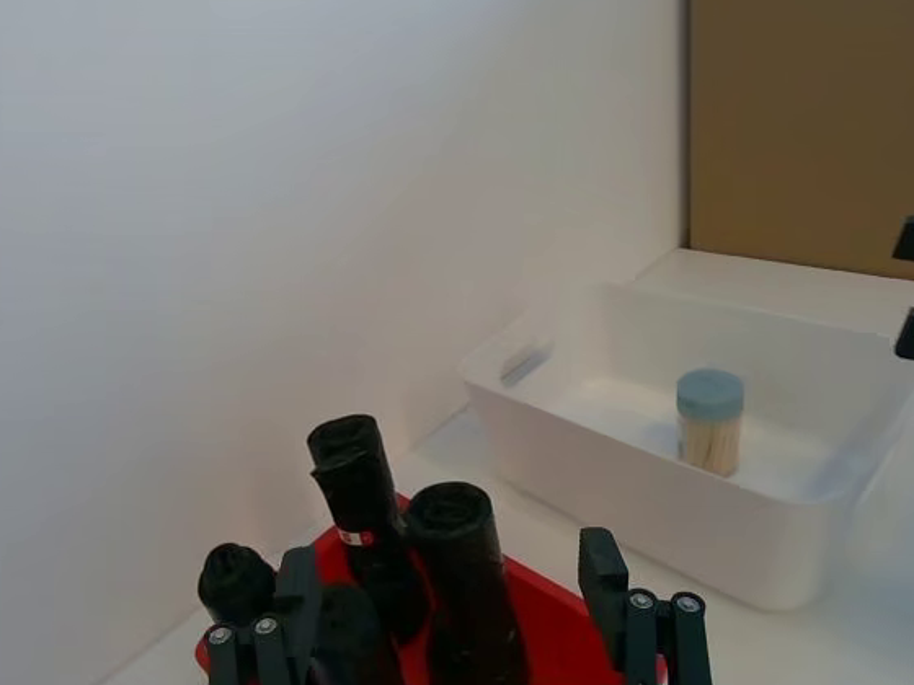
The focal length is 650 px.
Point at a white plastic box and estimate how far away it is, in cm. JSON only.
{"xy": [573, 393], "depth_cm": 67.0}
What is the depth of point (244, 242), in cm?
48.8
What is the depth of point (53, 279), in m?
0.41
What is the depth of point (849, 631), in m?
0.41
